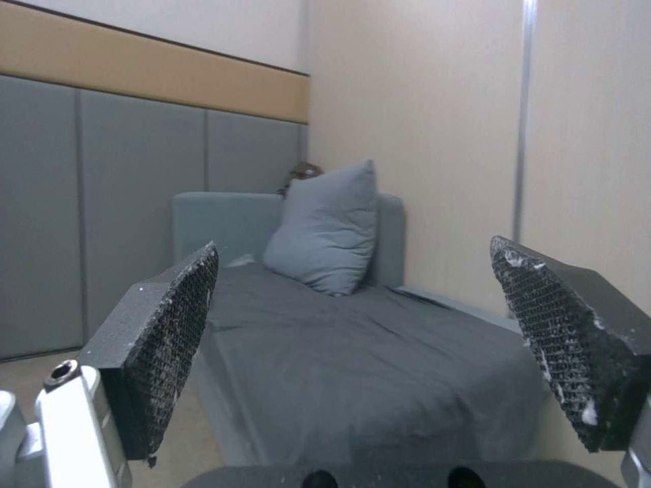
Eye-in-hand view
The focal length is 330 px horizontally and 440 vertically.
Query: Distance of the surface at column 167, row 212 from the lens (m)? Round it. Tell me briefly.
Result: The surface at column 167, row 212 sits about 1.7m away.
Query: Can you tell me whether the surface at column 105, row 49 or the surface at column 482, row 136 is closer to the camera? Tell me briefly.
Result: Should be the surface at column 482, row 136.
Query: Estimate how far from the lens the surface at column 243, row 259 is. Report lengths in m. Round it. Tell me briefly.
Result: The depth is 1.5m.
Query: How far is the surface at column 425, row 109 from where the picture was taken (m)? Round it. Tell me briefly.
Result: Its depth is about 1.1m.
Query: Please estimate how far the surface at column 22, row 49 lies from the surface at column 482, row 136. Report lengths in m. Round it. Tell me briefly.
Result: Just about 1.7m.
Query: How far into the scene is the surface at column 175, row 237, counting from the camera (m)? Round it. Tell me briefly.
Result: 1.6m, roughly.
